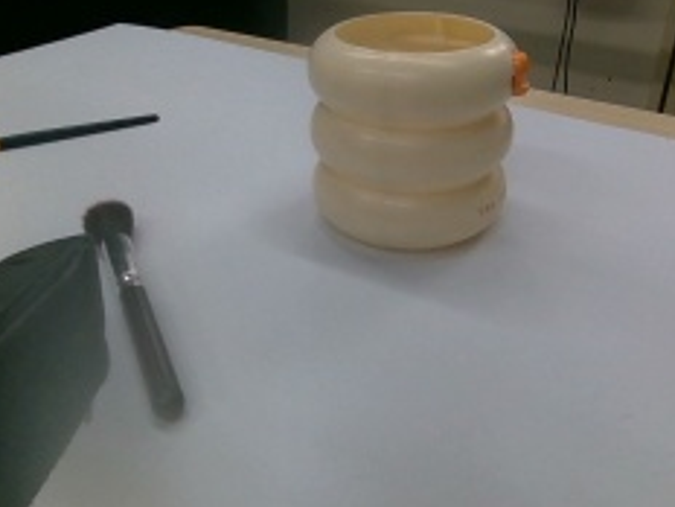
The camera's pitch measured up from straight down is 56°.
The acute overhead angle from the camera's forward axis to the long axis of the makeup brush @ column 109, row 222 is 28°.
